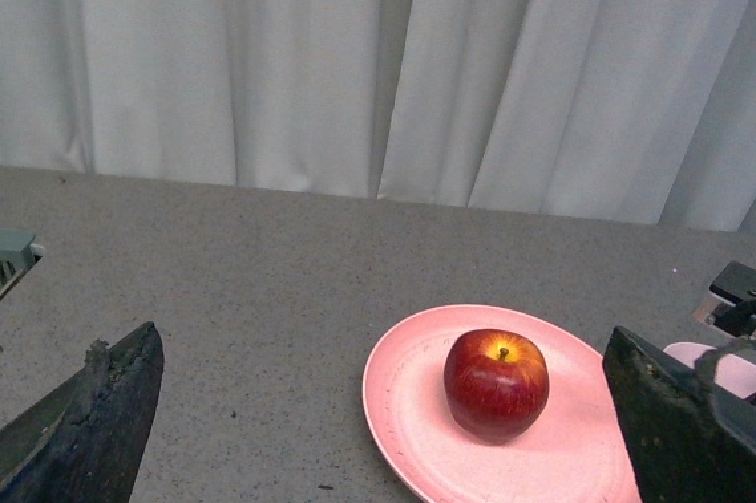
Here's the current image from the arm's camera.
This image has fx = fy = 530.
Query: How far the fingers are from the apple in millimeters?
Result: 309
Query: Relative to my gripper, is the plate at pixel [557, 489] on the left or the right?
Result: right
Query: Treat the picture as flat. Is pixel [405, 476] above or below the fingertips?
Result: below
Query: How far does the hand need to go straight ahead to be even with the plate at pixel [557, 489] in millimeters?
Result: 162
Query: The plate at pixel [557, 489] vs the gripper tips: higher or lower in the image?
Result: lower
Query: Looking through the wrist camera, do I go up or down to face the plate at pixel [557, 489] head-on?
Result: down
